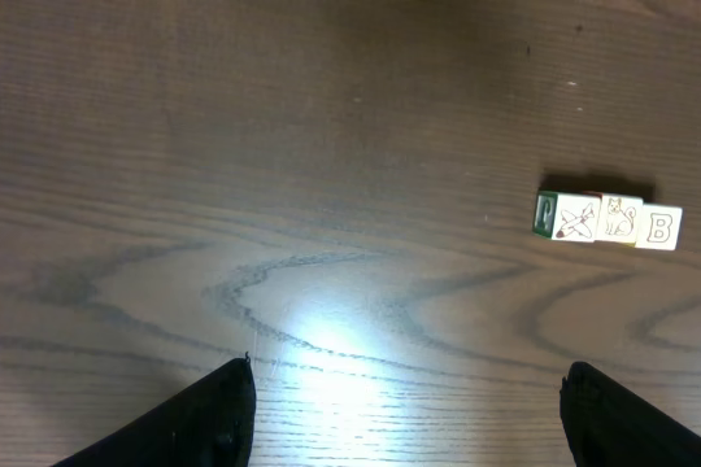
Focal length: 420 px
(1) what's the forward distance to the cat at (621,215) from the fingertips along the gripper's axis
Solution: Roughly 0.179 m.
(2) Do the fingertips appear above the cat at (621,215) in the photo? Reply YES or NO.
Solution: NO.
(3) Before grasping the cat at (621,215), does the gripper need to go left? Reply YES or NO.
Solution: NO.
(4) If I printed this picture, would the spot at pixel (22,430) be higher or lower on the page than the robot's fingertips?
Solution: Lower.
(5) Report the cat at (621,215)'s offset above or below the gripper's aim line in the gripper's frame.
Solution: 0.037 m down.
